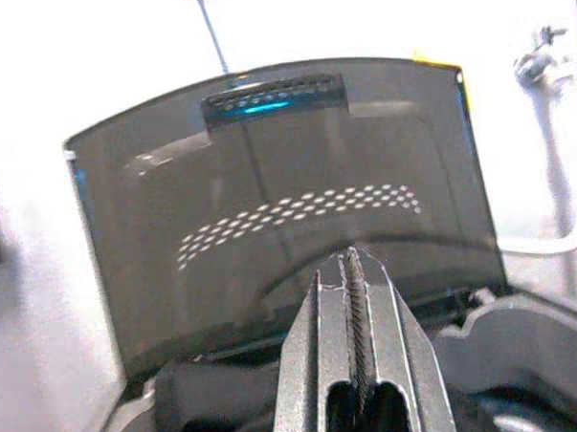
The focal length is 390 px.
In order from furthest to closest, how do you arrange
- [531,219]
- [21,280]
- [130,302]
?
[531,219]
[21,280]
[130,302]

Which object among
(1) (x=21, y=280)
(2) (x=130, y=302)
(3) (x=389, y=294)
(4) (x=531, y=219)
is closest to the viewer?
(3) (x=389, y=294)

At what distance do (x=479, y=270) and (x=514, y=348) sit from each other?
3.52 inches

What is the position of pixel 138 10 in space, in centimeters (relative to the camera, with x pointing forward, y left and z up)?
(58.1, 22.4, 30.6)

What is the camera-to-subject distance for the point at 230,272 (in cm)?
42.7

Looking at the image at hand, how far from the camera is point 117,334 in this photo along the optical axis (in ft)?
1.39

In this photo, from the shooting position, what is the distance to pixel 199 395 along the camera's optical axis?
0.34 metres

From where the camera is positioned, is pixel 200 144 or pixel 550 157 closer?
pixel 200 144

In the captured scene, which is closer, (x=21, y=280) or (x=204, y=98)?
(x=204, y=98)

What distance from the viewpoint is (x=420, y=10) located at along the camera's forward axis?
62.9 cm

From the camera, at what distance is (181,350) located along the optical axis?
42.4 cm

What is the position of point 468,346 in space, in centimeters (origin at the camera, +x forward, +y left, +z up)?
(39.6, -18.5, -13.4)

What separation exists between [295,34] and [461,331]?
18.97 inches

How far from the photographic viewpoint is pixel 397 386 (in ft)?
0.22

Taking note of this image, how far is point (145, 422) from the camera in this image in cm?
35.0

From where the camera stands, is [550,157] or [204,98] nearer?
[204,98]

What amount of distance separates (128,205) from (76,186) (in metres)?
0.07

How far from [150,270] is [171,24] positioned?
0.39 metres

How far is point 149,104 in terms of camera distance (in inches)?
16.62

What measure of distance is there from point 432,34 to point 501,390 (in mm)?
532

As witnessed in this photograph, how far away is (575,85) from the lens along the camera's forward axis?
0.63 meters

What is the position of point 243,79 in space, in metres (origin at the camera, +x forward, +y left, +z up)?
(0.425, 0.049, 0.149)

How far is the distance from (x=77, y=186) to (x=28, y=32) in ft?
1.03
